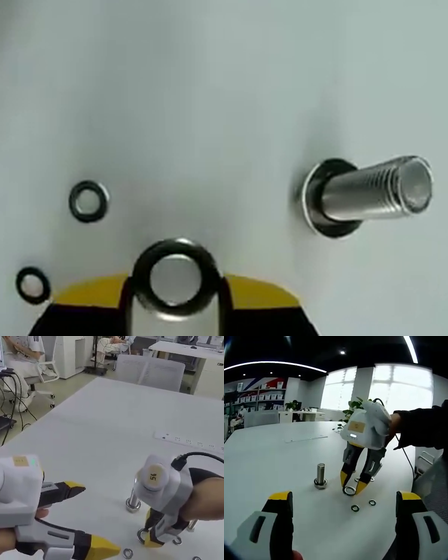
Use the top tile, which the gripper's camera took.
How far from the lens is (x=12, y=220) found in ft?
0.408

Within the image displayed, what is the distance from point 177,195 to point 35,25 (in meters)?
0.124

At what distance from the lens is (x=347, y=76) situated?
0.532 feet

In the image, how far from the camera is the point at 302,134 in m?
0.152

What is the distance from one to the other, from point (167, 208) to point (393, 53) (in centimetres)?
16.5

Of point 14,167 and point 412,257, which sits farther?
point 412,257

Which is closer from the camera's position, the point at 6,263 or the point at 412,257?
the point at 6,263

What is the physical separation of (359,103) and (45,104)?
165 millimetres

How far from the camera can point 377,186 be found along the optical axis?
0.093 metres

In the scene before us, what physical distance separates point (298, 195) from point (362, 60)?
0.295 ft

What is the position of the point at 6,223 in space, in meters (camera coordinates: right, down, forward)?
(-0.102, 0.029, 0.124)

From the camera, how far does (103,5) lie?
14.8 centimetres

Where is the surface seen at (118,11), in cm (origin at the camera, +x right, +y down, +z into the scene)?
(-5.5, -8.5, 14.9)

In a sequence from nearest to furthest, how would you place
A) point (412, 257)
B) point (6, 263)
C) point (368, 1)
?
point (6, 263) → point (412, 257) → point (368, 1)

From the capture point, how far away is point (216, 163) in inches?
5.64

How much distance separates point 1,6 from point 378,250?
0.261 metres

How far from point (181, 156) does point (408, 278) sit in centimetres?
14.5

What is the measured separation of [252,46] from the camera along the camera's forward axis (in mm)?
156

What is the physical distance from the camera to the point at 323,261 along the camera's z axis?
0.145m

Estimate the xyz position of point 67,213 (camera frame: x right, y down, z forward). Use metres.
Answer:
(-0.070, 0.022, 0.130)

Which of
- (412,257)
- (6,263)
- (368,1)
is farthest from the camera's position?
(368,1)

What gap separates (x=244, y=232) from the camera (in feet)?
0.462

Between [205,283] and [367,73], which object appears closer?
[205,283]
